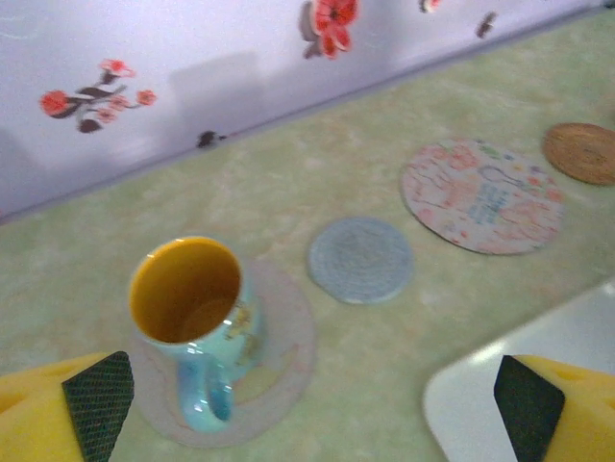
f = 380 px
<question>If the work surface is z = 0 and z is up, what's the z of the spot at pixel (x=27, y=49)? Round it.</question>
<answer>Its height is 16 cm.</answer>
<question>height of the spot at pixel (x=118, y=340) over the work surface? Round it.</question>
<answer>It's 0 cm up.</answer>
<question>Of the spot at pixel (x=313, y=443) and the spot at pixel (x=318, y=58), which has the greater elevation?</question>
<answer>It's the spot at pixel (x=318, y=58).</answer>
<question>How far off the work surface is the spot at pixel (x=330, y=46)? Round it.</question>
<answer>Its height is 7 cm.</answer>
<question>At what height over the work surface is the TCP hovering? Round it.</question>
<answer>I'd estimate 26 cm.</answer>
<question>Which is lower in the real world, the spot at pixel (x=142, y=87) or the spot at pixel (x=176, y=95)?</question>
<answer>The spot at pixel (x=176, y=95) is lower.</answer>
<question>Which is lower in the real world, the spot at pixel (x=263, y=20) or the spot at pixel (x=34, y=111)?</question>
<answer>The spot at pixel (x=34, y=111) is lower.</answer>
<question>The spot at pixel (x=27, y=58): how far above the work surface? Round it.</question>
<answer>It's 15 cm up.</answer>
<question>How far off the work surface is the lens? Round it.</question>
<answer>The camera is at 35 cm.</answer>
